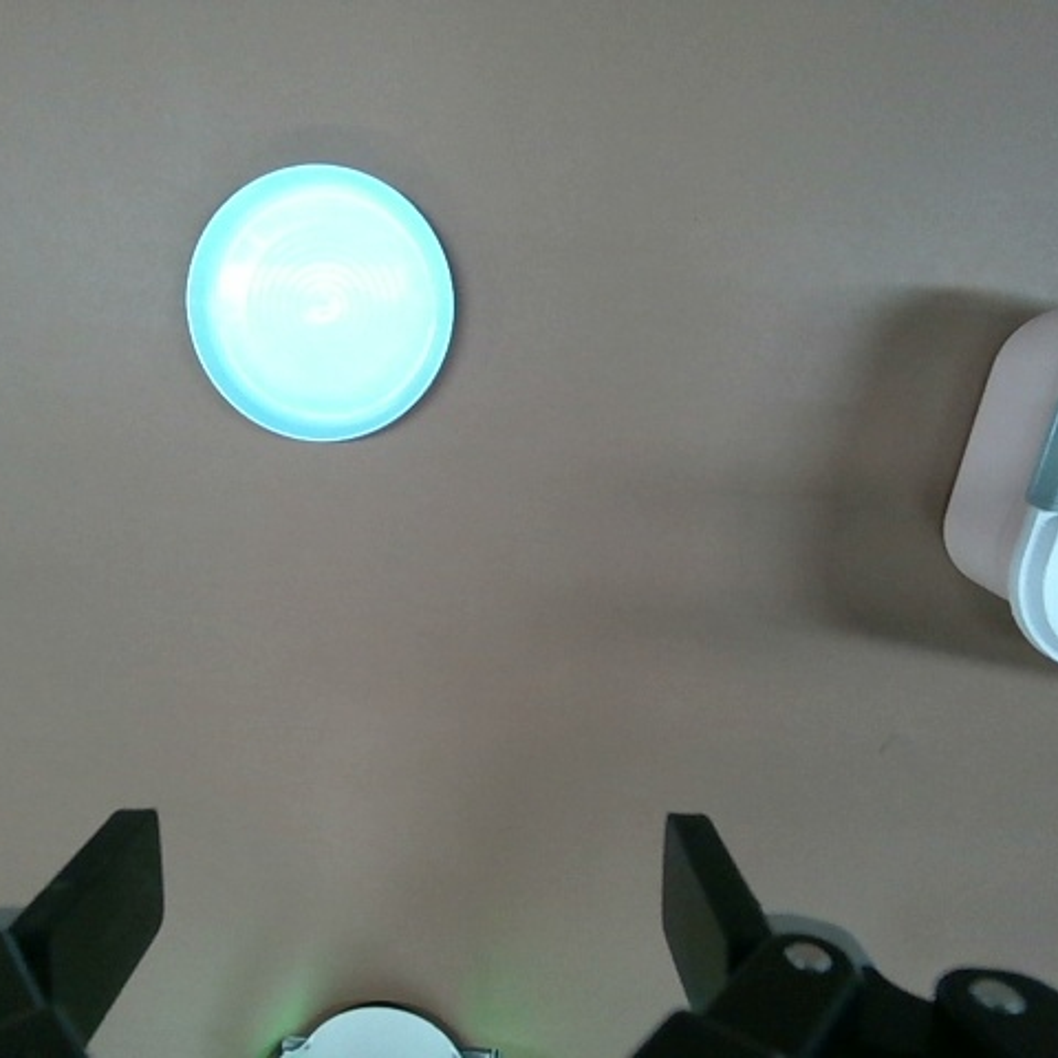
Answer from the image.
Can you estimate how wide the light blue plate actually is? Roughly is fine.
Approximately 18 cm.
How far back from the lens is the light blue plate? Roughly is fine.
Approximately 59 cm.
